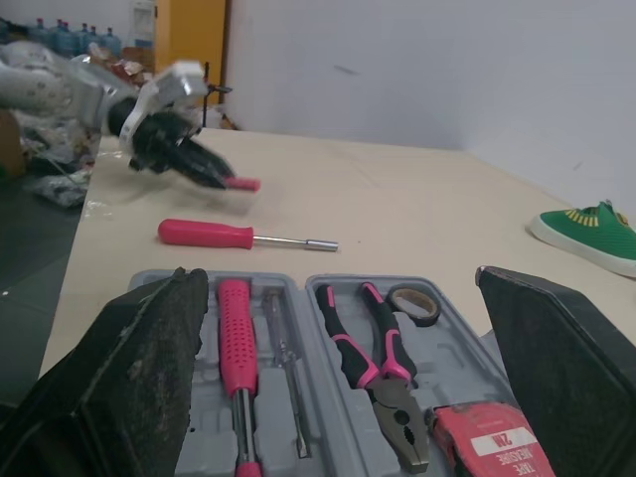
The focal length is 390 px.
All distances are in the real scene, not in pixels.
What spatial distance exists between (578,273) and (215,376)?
0.449 meters

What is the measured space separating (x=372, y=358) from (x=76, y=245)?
0.261m

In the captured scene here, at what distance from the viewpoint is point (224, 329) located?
247mm

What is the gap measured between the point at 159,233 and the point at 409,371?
0.245 metres

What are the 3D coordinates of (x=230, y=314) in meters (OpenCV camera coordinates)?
(-0.059, 0.051, 0.258)

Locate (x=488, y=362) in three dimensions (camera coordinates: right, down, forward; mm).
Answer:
(116, 86, 265)

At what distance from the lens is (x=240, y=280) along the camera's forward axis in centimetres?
29.4

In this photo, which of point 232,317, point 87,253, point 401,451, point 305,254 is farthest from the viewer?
point 305,254

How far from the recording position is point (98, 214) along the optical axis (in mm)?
374

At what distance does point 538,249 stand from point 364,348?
14.07 inches

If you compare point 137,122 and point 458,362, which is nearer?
point 458,362

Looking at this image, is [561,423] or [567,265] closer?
[561,423]

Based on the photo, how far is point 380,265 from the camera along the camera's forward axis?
0.390 metres

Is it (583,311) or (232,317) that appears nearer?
(583,311)

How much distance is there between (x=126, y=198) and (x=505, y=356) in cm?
40.9

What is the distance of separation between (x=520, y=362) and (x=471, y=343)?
220mm

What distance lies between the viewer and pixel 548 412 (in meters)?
0.071

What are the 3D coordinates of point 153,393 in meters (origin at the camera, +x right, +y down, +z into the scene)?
(-0.028, 0.026, 0.065)

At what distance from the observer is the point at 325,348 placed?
9.91 inches

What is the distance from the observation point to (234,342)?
237 mm

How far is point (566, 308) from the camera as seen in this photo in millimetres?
68

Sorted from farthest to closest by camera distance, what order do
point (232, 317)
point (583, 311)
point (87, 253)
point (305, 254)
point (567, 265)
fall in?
1. point (567, 265)
2. point (305, 254)
3. point (87, 253)
4. point (232, 317)
5. point (583, 311)

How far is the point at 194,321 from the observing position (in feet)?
0.291
